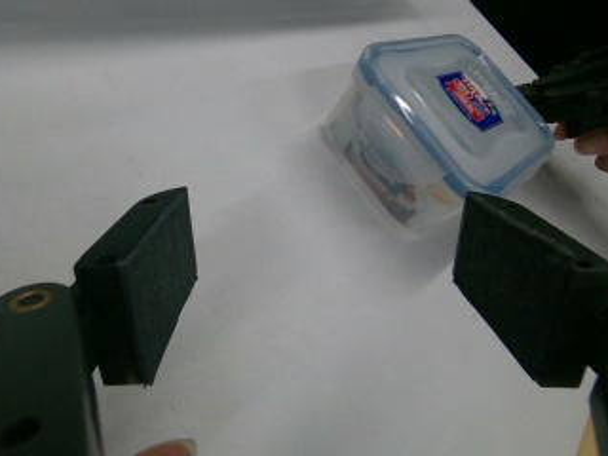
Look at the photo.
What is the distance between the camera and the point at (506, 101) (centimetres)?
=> 23.0 centimetres
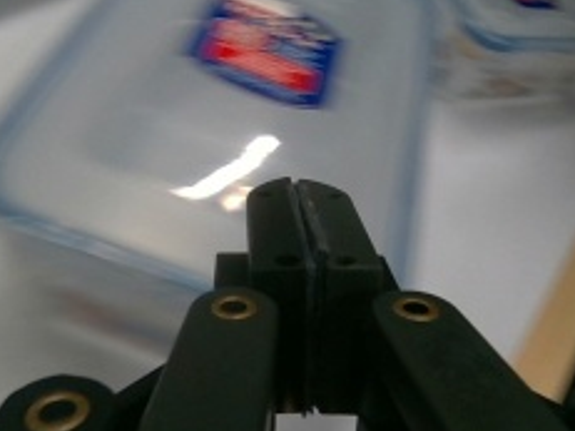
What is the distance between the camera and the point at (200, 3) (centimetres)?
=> 19.2 centimetres
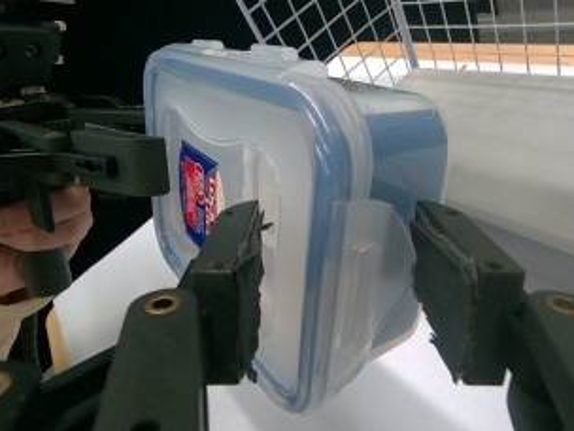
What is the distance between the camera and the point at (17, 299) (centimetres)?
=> 28.6 centimetres
